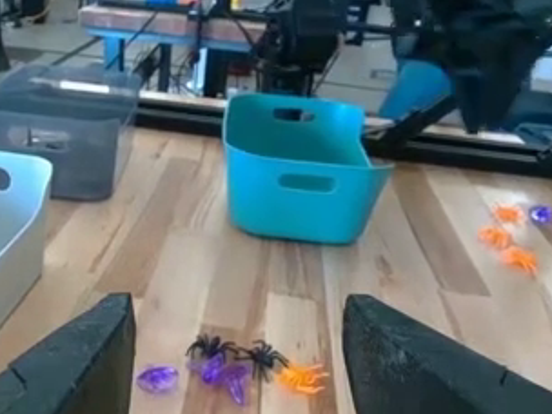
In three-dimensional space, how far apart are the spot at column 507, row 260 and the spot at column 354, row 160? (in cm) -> 17.5
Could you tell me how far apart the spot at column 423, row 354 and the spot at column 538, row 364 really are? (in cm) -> 37.7
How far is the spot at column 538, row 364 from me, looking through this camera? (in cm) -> 41.6
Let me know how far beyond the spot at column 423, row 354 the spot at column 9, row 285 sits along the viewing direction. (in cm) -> 27.0
